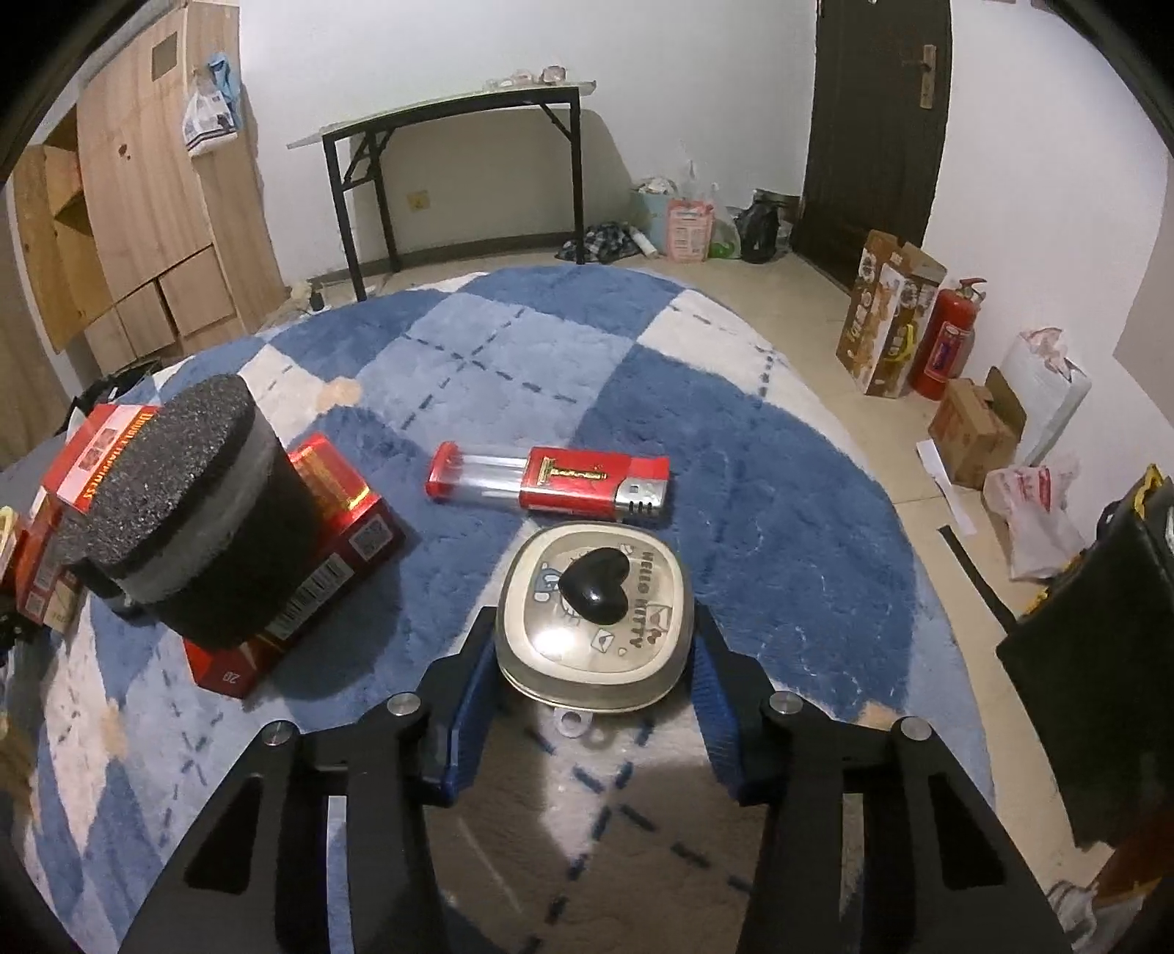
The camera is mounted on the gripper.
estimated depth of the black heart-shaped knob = 99 mm
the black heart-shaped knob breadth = 14 mm
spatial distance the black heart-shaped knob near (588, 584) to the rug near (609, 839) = 66 mm
